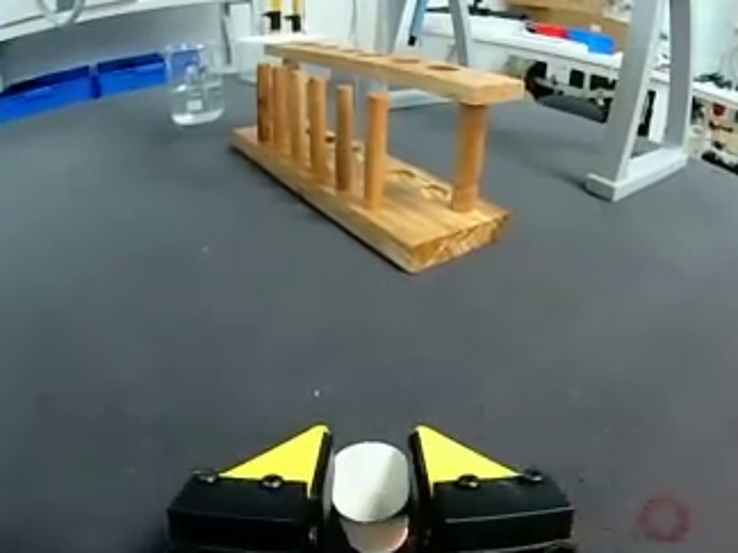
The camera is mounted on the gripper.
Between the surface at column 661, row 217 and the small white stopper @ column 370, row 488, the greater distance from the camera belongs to the surface at column 661, row 217.
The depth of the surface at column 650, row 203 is 29.9 centimetres.
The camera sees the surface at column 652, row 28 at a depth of 25.1 centimetres.
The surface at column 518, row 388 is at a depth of 15.8 centimetres.
